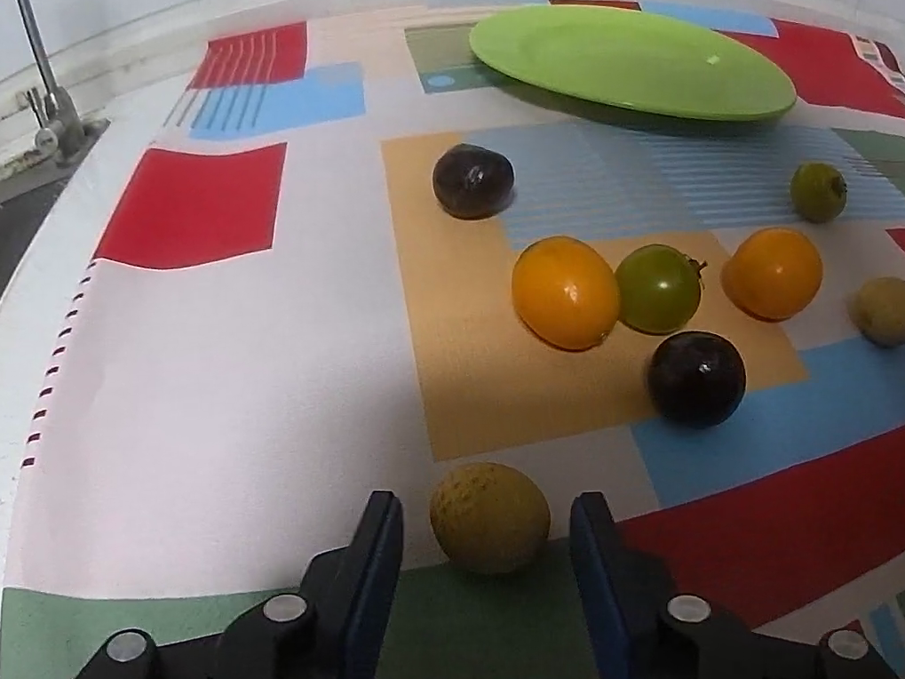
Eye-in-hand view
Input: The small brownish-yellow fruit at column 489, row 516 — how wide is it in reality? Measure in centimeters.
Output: around 2.6 cm
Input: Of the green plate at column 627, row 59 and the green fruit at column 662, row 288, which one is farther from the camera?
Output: the green plate
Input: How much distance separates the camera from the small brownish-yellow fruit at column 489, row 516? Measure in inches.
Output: around 4.4 in
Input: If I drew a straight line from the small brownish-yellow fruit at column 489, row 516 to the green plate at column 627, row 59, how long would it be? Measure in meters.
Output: around 0.339 m
